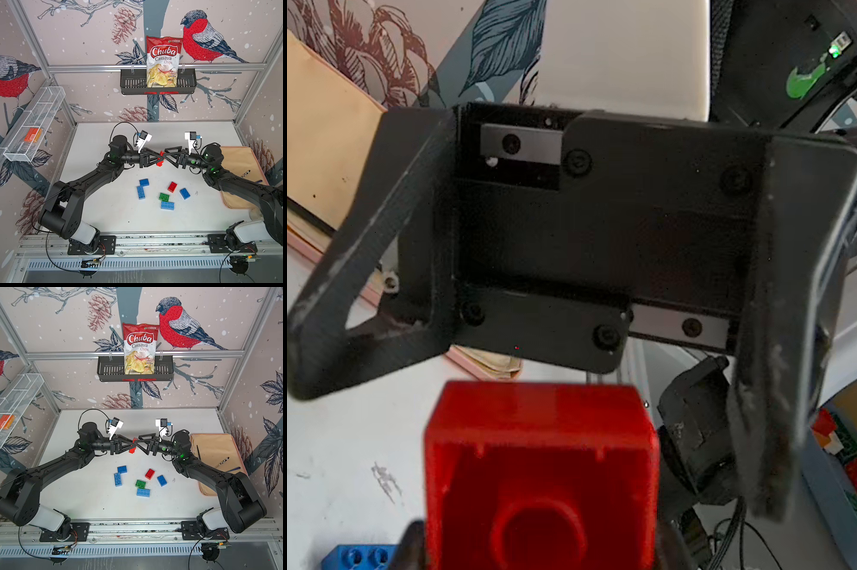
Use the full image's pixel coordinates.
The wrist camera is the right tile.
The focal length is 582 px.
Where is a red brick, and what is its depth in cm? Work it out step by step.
Location: (539, 537)
Opposite edges: (427, 561), (654, 561)
Size in the image = 654 - 427 = 227 px
Actual size ≈ 3.0 cm
Distance = focal length * actual size / size in the image = 582 * 3.0 / 227 = 7.7 cm
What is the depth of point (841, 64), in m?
0.227
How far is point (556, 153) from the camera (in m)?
0.155
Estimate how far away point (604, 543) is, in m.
0.076
